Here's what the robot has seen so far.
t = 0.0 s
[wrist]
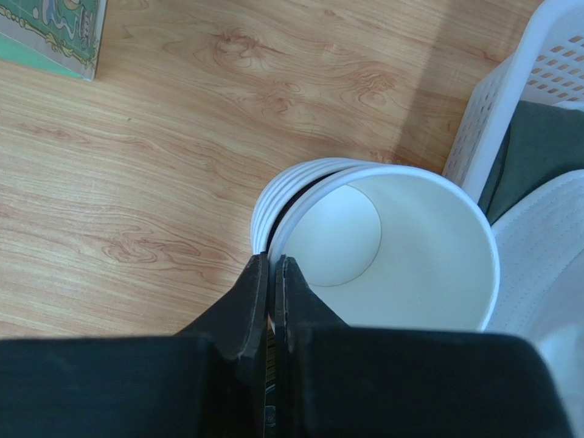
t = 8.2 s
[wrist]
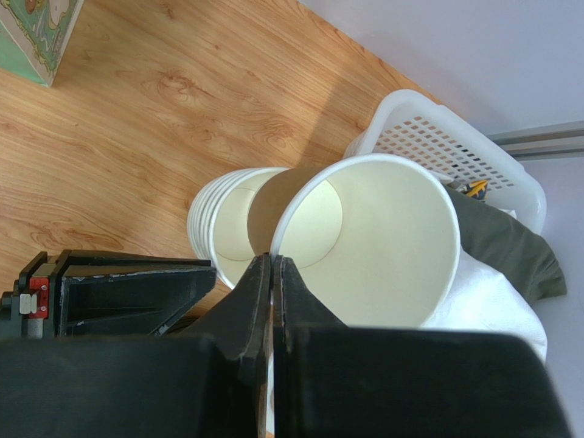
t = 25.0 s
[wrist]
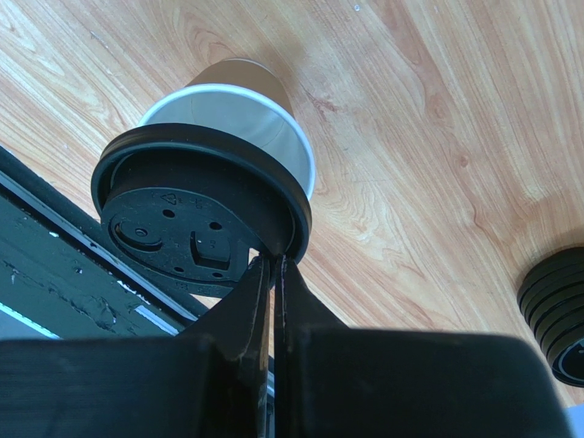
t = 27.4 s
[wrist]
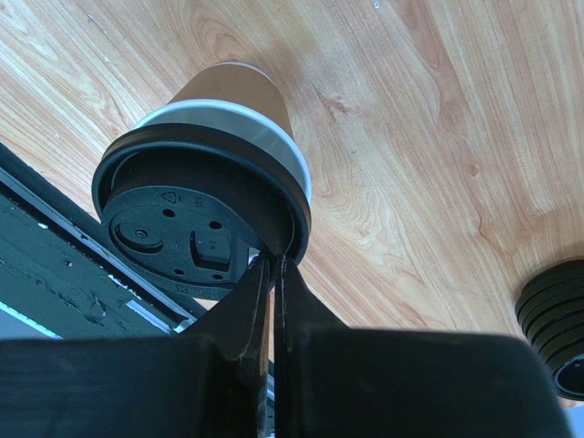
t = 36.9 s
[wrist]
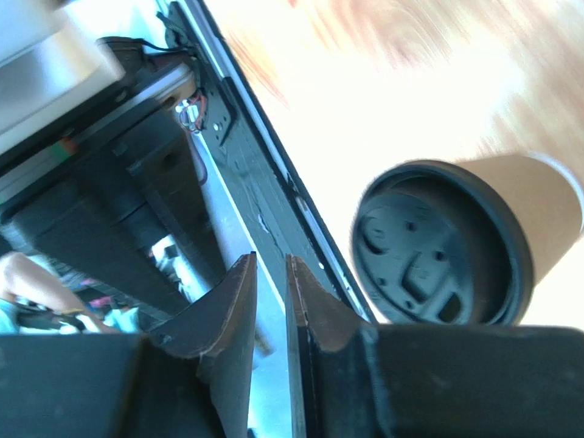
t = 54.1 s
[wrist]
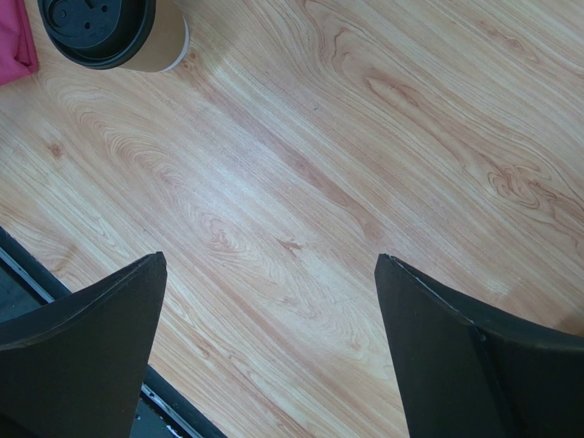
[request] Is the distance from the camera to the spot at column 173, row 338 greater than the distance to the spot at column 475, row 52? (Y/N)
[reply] Y
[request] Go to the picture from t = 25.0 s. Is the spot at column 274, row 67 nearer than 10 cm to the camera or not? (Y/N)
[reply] N
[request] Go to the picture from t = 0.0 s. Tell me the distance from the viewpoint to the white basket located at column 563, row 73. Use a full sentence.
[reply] The camera sees the white basket located at column 563, row 73 at a depth of 31.8 cm.
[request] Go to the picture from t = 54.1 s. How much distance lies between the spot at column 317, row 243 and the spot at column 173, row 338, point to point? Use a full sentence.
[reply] The segment joining the spot at column 317, row 243 and the spot at column 173, row 338 has a length of 18.3 cm.
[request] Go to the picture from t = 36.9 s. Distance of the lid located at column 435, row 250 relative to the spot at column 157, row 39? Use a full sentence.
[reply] The distance from the spot at column 157, row 39 to the lid located at column 435, row 250 is 58.9 cm.
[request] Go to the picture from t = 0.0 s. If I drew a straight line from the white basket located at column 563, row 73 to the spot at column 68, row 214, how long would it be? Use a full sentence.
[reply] The Euclidean distance from the white basket located at column 563, row 73 to the spot at column 68, row 214 measures 41.5 cm.
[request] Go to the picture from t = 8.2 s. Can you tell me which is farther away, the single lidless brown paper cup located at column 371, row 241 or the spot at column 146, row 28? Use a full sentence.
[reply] Between the single lidless brown paper cup located at column 371, row 241 and the spot at column 146, row 28, the one lying at greater depth is the spot at column 146, row 28.
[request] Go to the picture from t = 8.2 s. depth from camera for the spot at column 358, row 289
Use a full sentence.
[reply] The estimated depth of the spot at column 358, row 289 from the camera is 20.4 cm.
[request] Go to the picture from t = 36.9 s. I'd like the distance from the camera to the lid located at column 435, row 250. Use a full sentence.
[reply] The lid located at column 435, row 250 is at a depth of 16.6 cm.
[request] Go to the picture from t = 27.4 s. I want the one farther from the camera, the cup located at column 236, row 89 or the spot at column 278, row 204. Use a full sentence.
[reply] Of the cup located at column 236, row 89 and the spot at column 278, row 204, the one with the larger depth is the cup located at column 236, row 89.
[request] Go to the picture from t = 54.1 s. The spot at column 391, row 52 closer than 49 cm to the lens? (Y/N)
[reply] Y
